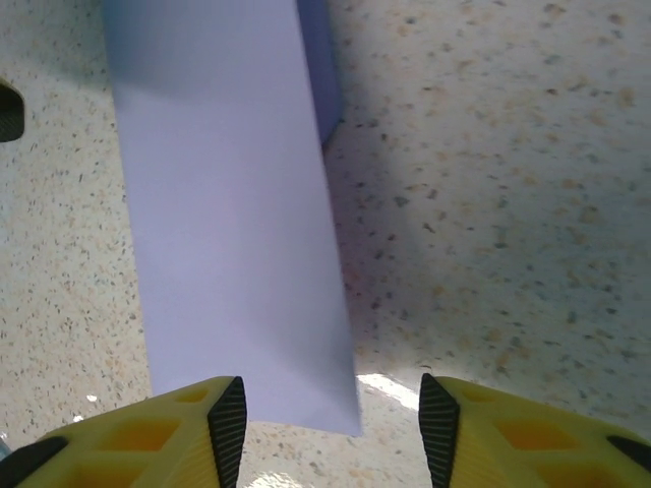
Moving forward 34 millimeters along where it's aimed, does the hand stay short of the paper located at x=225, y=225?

yes

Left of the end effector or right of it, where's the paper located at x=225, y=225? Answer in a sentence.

With the gripper as reference, the paper located at x=225, y=225 sits to the left.

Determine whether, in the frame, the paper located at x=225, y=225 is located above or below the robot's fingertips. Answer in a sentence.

In the frame, the paper located at x=225, y=225 is above the robot's fingertips.

